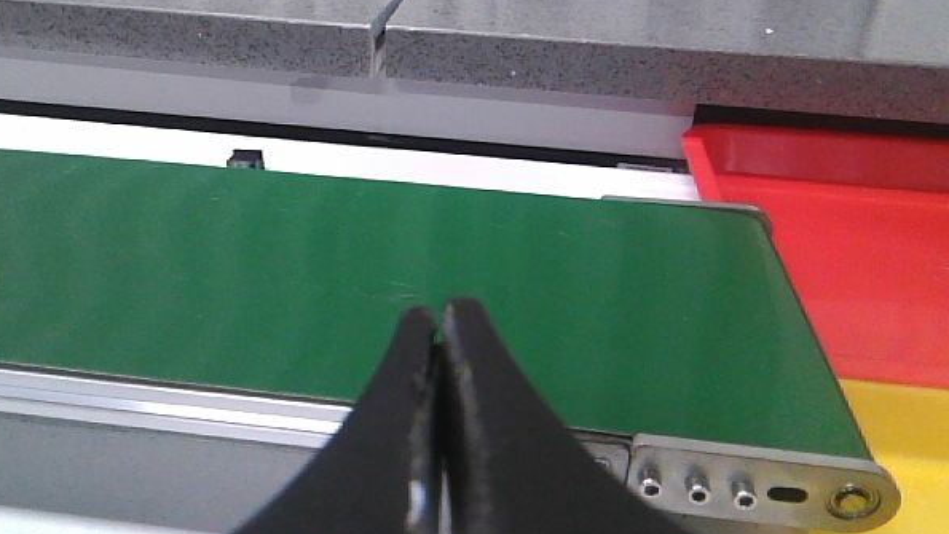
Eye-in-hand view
Prompt: In the tool frame, what's the up-or-down component of the offset to the yellow tray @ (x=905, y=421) from the tool axis, in metres?
Response: down by 0.147 m

Prompt: The green conveyor belt: how far in front of the fingers, along the direction the hand points, in metres?
Response: about 0.162 m

Prompt: Question for the scene: gripper goes 0.4 m ahead in its facing direction — is the yellow tray still beyond it? Yes or no?
Response: no

Prompt: Side offset from my fingertips to the green conveyor belt, in metres?
Response: right by 0.081 m

Prompt: With respect to the gripper, is the yellow tray located on the left or on the right?
Response: right

